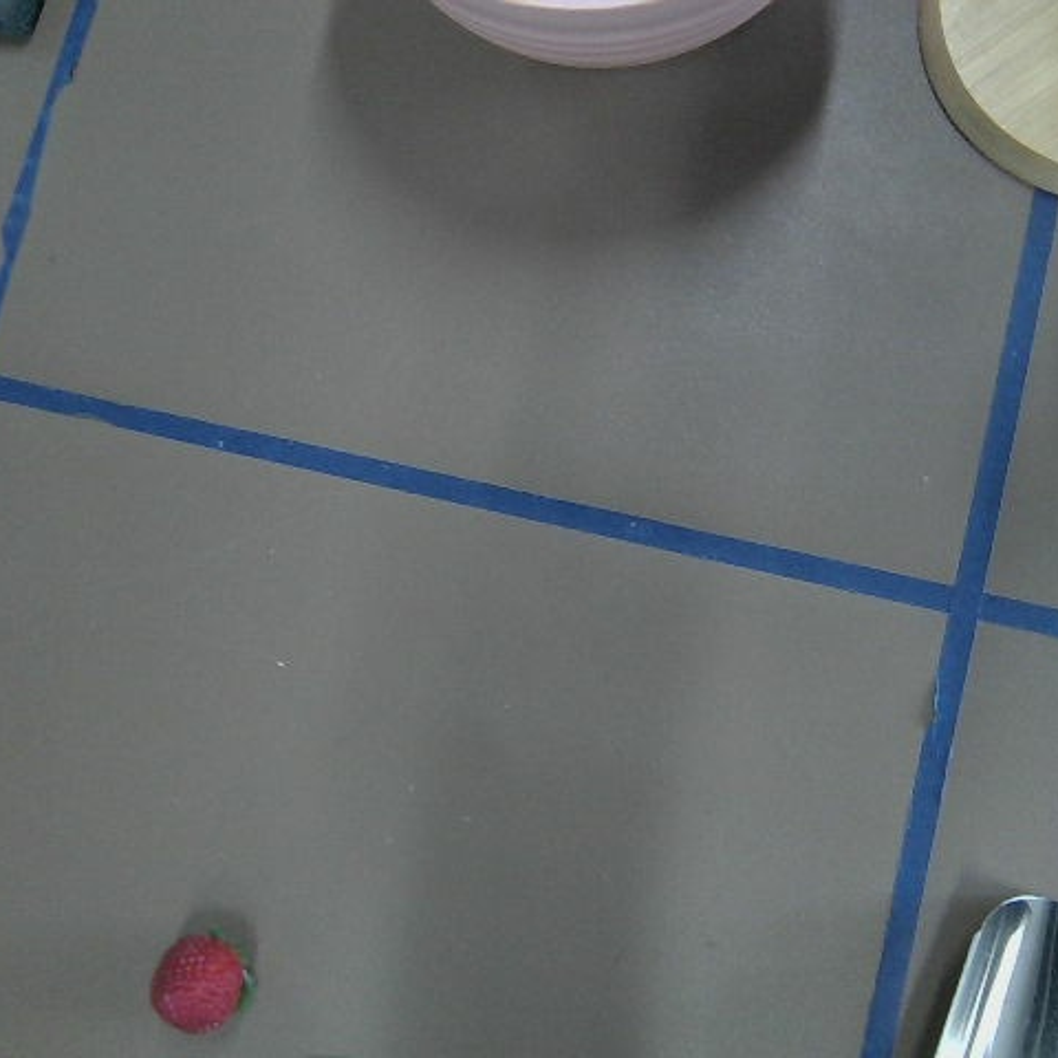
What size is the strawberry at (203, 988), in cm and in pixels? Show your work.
Real span ≈ 3.1 cm
Edges: (167, 952), (231, 1016)
Apparent span = √((231 − 167)² + (1016 − 952)²) = 91 px
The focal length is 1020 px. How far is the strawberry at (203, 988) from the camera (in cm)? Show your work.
Depth = focal length × real span ÷ apparent span = 1020 × 3.1 ÷ 91 = 34.7 cm
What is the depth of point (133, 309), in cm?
41.0
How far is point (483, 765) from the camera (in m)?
0.374
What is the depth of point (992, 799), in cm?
35.7
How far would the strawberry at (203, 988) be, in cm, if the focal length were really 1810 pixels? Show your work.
Depth = focal length × real span ÷ apparent span = 1810 × 3.1 ÷ 91 = 61.7 cm
